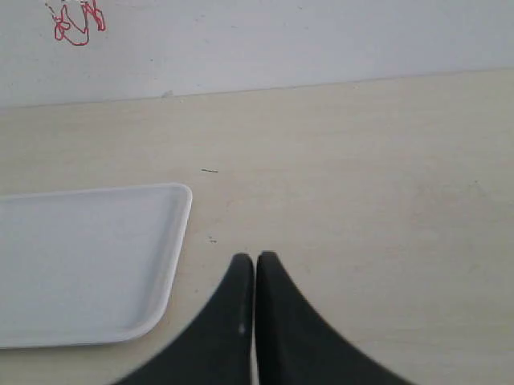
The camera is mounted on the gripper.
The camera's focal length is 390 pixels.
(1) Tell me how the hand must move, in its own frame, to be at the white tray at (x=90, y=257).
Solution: 156 millimeters to the left, 135 millimeters down, 232 millimeters forward
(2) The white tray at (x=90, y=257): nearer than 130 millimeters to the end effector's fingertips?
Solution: no
